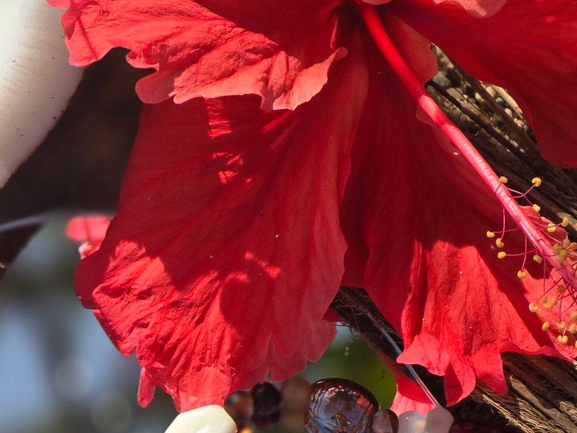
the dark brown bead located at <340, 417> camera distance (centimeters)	20.0
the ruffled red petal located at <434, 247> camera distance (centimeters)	17.7
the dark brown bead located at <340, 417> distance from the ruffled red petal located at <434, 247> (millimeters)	31
